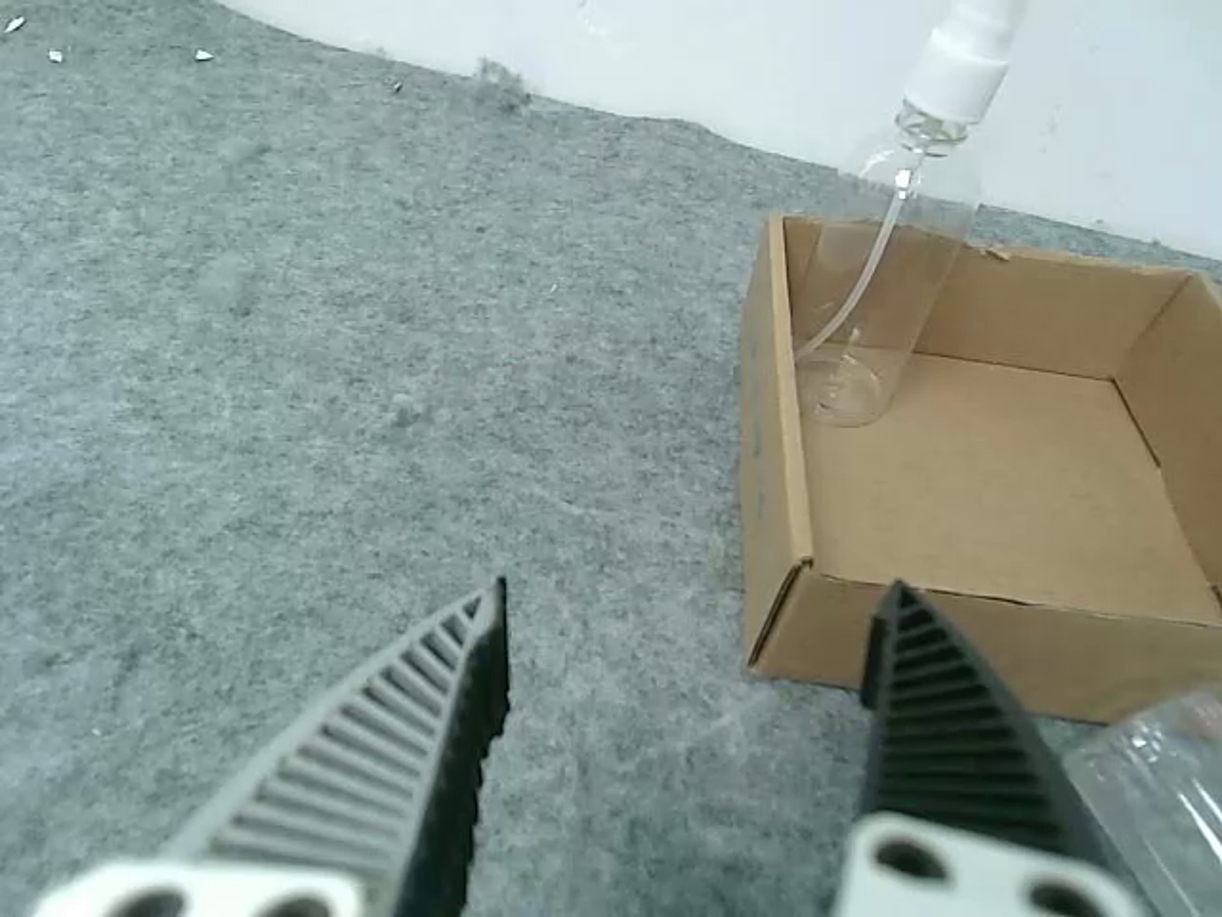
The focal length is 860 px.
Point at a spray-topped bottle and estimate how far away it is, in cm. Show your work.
Position in the image: (881, 262)
Opposite edges: (848, 176), (966, 230)
Apparent size = sqrt((966 - 848)^2 + (230 - 176)^2) = 130 px
Actual size: about 3.9 cm
Distance from the camera = focal length * actual size / apparent size = 860 * 3.9 / 130 = 25.8 cm
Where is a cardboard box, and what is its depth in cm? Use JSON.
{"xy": [1037, 476], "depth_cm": 29.4}
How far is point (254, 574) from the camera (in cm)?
22.5
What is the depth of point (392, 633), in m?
0.215
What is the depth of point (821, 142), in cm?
44.6
